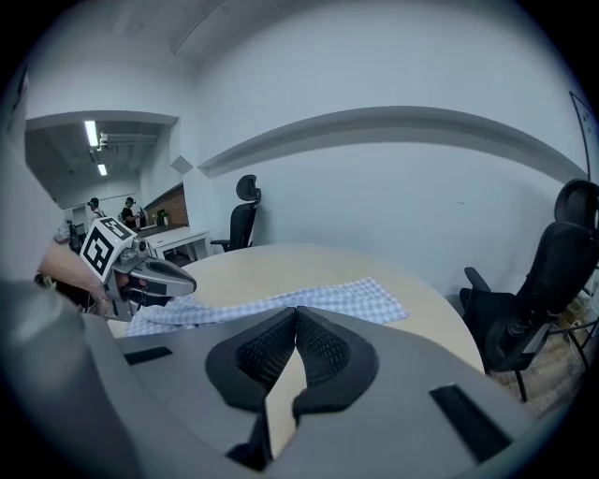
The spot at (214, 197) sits 59in from the camera.
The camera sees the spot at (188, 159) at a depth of 49in.
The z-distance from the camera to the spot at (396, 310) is 11in.
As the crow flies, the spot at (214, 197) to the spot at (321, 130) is 52in.
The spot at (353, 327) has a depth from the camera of 3in.
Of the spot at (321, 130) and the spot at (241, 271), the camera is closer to the spot at (241, 271).
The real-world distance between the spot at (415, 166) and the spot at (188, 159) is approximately 80in.
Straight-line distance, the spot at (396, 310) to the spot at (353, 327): 12in.
